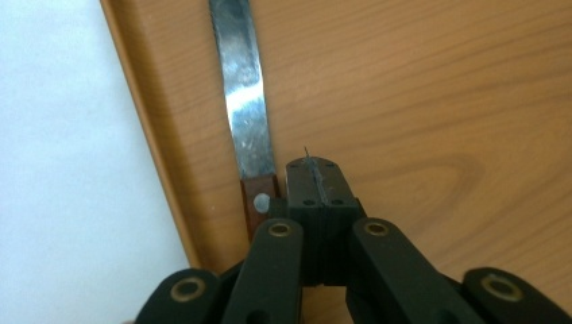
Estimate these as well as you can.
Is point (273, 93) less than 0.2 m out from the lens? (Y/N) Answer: Y
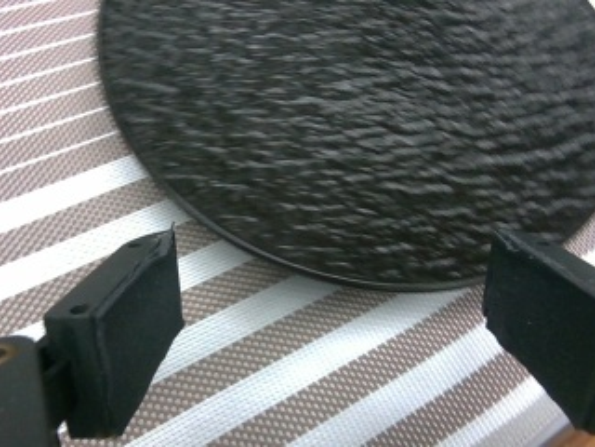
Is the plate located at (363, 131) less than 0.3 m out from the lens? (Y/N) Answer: Y
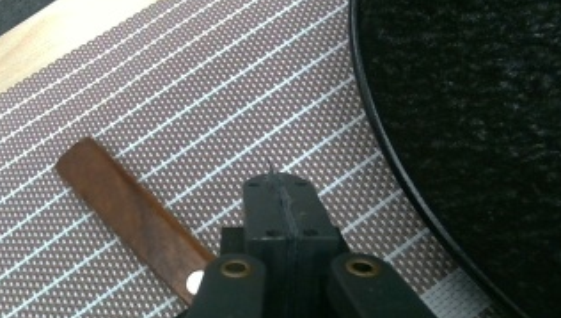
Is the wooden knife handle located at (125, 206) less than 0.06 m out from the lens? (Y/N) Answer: N
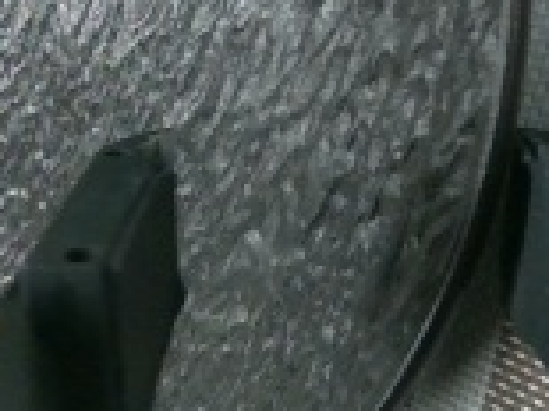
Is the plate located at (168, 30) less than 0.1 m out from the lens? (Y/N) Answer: N
